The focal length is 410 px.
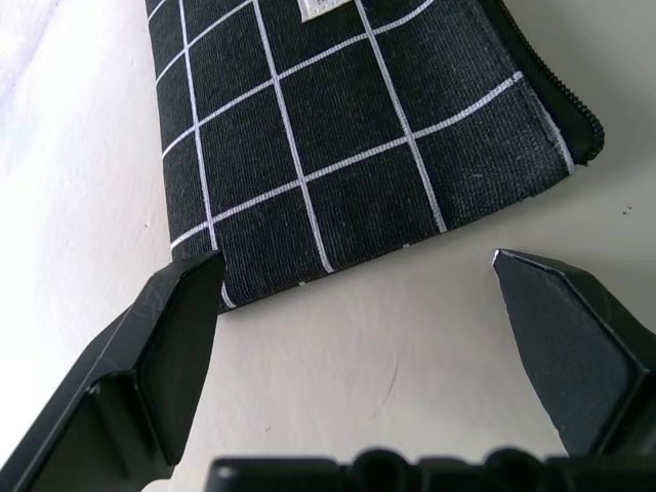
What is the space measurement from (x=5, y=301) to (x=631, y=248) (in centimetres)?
24.8

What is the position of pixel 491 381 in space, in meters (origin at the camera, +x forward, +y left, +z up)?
(0.103, -0.043, -0.035)

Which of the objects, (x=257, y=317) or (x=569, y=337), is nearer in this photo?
(x=569, y=337)

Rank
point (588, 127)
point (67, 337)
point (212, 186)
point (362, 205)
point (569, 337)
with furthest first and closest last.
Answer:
1. point (67, 337)
2. point (212, 186)
3. point (362, 205)
4. point (588, 127)
5. point (569, 337)

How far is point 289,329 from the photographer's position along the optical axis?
0.129 metres

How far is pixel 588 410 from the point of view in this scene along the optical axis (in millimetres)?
68

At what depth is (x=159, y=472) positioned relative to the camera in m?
0.071

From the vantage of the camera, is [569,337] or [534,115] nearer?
[569,337]

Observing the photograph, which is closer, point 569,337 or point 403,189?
point 569,337

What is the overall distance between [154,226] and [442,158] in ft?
0.382

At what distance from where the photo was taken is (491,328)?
106mm

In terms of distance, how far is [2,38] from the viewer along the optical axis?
10.23 inches

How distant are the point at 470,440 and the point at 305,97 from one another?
110 mm

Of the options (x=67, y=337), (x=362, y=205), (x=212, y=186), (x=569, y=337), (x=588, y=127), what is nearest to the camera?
(x=569, y=337)

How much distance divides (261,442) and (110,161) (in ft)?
0.466

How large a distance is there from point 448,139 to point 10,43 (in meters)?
0.295

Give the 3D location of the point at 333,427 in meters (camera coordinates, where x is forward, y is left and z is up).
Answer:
(0.116, -0.002, -0.052)

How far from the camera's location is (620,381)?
0.061m

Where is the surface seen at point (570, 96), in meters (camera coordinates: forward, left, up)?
(0.096, -0.059, 0.037)

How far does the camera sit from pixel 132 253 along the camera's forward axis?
0.164 metres

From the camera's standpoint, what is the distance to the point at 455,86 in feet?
0.356

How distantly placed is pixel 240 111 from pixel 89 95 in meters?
0.118

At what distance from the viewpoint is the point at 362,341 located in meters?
0.119
